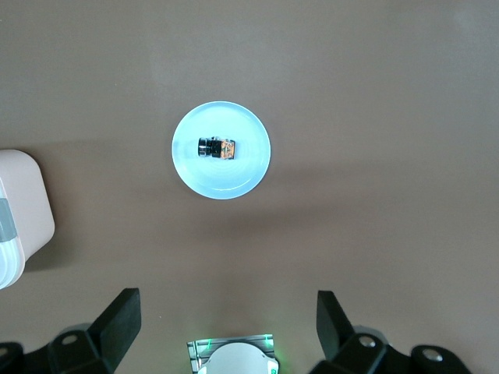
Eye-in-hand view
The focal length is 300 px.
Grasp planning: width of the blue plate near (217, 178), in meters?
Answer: about 0.183 meters
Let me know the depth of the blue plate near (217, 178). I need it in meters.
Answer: about 0.591 meters
